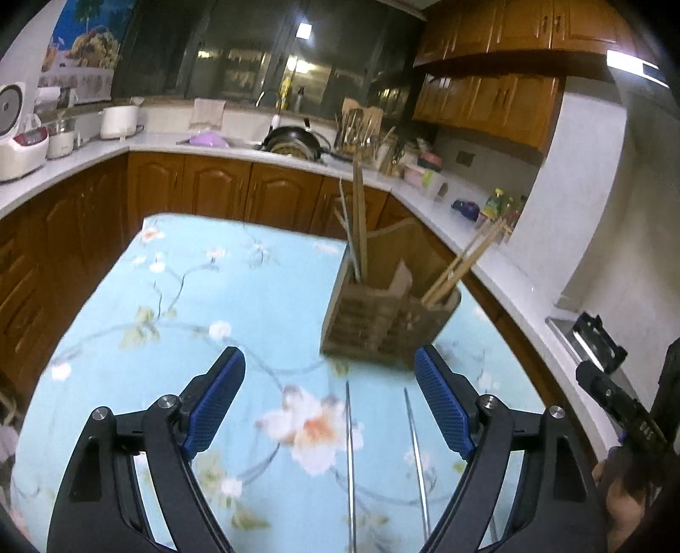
1. How far is the surface at [431, 209] from the surface at [352, 93]?
A. 1.132 metres
B. 0.517 metres
C. 2.477 metres
A. 1.132 metres
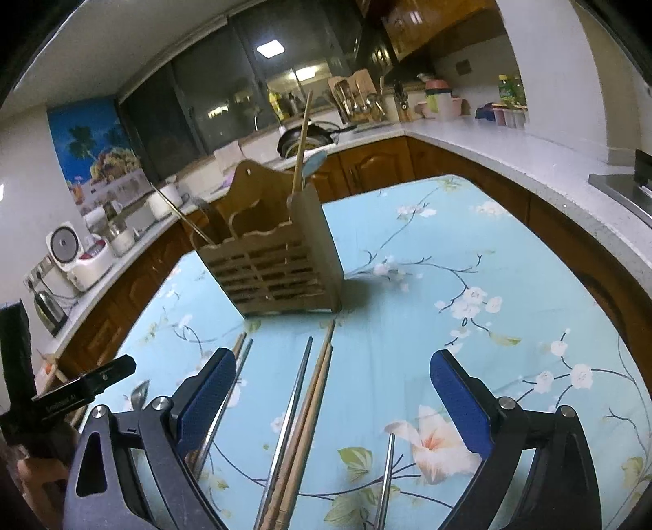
2. How far is the surface at [315, 477] from the surface at [278, 417]?
A. 0.042 metres
B. 0.173 metres
C. 0.108 metres
D. 0.068 metres
D. 0.068 metres
